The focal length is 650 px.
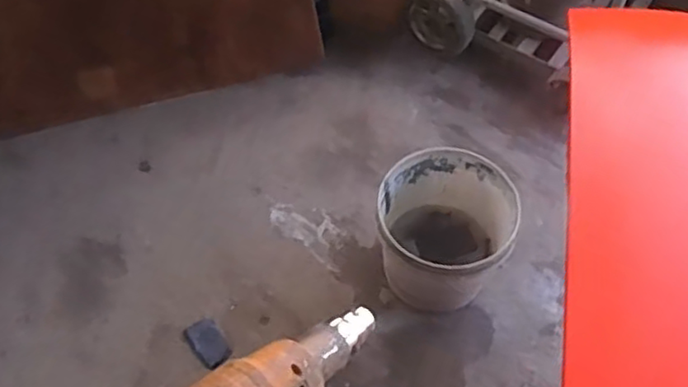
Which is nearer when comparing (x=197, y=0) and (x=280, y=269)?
(x=280, y=269)

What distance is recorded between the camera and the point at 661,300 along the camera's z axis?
2.691 feet

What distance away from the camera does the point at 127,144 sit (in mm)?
1789

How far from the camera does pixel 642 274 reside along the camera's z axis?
832 mm

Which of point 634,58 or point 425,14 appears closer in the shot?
point 634,58

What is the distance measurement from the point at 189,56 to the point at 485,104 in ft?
2.82

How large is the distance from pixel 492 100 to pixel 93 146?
3.669 ft

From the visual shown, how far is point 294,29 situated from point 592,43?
3.369 ft

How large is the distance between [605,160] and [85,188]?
1.31m

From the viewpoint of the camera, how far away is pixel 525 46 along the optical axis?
192.5 centimetres

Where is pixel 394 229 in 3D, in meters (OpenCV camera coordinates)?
(0.126, 0.089, 1.622)

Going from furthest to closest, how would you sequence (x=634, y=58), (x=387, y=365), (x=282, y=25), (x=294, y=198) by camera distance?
(x=282, y=25), (x=294, y=198), (x=387, y=365), (x=634, y=58)

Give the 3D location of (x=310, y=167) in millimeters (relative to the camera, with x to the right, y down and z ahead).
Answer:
(-91, -71, 1776)

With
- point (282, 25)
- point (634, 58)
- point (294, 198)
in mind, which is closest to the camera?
point (634, 58)

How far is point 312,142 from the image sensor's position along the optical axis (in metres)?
1.82

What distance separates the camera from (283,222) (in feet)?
5.57

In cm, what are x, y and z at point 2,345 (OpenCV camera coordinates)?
(-78.1, 34.9, 149.9)

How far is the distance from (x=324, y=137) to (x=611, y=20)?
87.3 cm

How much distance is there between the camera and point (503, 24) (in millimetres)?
1922

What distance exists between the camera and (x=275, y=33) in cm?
192.8

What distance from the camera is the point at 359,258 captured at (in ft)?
5.38

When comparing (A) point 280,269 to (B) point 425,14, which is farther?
(B) point 425,14

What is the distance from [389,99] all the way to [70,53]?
2.917ft
